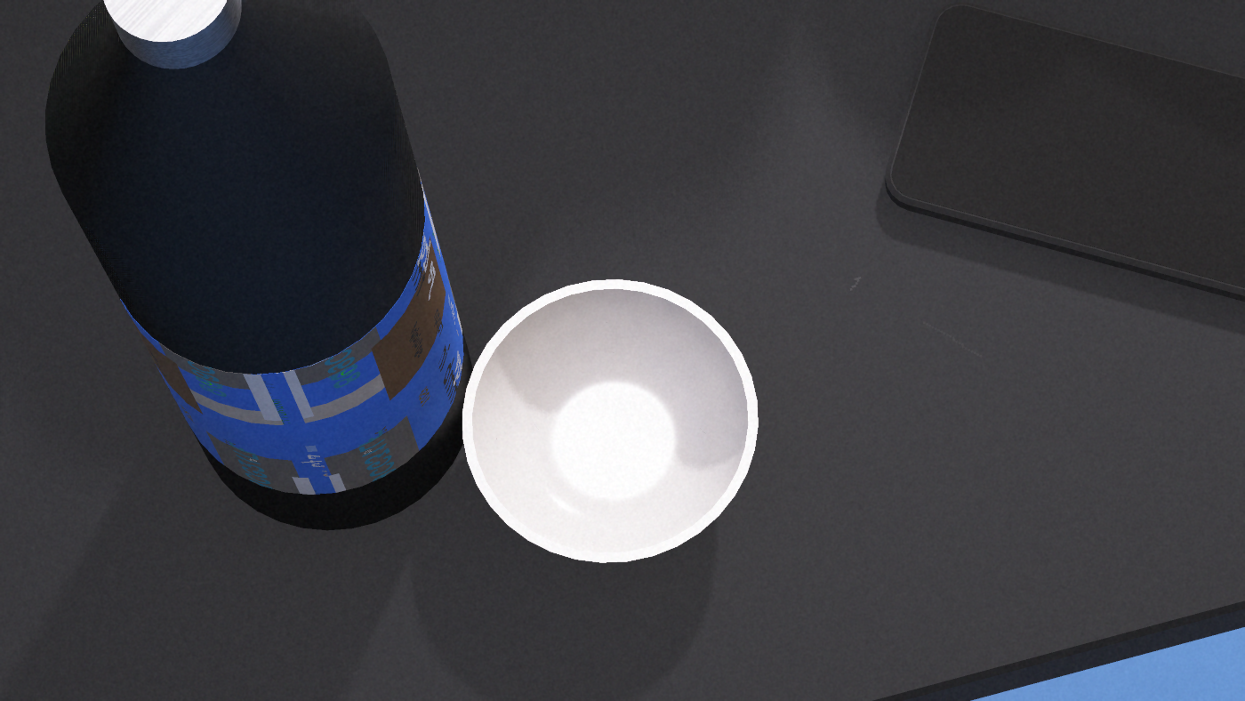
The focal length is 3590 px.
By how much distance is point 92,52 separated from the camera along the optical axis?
0.87m

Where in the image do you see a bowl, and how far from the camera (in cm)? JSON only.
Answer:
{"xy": [610, 421], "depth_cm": 110.8}

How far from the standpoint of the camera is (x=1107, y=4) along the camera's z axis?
3.768ft

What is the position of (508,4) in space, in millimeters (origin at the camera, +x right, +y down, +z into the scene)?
(-37, -111, 1158)

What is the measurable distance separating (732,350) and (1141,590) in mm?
143

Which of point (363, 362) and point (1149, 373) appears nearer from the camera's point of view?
point (363, 362)

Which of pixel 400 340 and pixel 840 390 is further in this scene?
pixel 840 390

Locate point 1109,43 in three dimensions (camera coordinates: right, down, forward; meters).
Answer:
(0.154, -0.097, 1.136)

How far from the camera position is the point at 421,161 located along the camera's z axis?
114.3cm

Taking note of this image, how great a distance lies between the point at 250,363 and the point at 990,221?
275 mm

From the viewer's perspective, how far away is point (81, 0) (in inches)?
45.91

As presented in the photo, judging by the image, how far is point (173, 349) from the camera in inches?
37.70

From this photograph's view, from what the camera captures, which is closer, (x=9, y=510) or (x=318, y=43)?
(x=318, y=43)

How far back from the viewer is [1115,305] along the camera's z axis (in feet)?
3.66

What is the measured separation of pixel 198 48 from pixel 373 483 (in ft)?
0.88

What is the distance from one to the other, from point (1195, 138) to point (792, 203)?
0.13m

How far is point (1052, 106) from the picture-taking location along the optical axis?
1.13m

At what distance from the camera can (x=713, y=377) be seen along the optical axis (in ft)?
3.61
